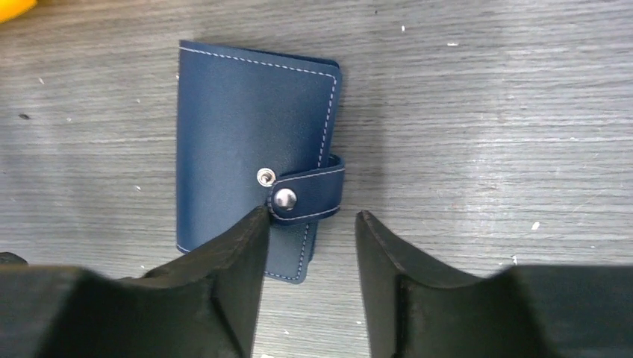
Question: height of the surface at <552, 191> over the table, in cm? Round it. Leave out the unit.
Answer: 0

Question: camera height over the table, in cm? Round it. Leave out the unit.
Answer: 15

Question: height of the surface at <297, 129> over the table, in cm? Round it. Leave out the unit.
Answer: 2

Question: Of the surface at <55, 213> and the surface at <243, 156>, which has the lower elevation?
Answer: surface at <55, 213>

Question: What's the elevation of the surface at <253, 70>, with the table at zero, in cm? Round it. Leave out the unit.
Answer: 2

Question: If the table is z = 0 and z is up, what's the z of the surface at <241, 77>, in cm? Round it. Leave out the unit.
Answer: 2

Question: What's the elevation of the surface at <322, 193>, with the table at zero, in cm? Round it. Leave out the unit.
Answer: 3

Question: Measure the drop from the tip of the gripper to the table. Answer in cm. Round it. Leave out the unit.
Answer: 2

